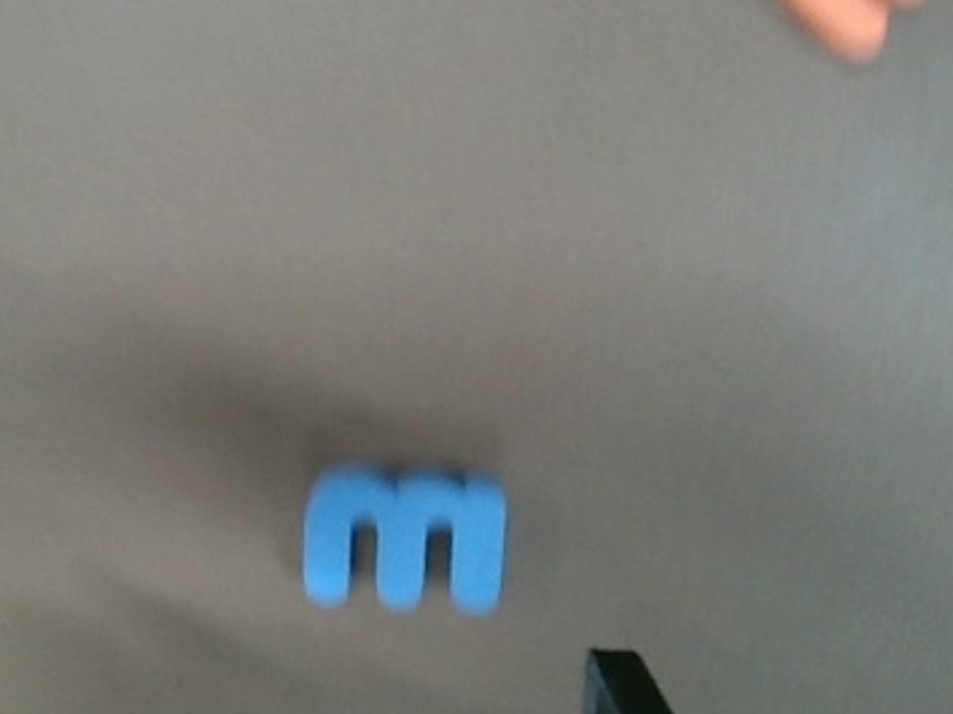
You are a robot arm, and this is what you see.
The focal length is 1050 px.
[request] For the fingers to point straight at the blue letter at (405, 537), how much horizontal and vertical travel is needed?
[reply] Right by 0.021 metres; up by 0.016 metres.
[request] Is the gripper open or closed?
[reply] The gripper looks open, with its visible parts well apart.
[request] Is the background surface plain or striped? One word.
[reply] Plain
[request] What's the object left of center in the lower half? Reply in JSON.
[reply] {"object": "blue letter m"}
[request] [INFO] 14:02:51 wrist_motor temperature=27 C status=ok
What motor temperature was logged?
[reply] The logged wrist motor temperature was 27 C.
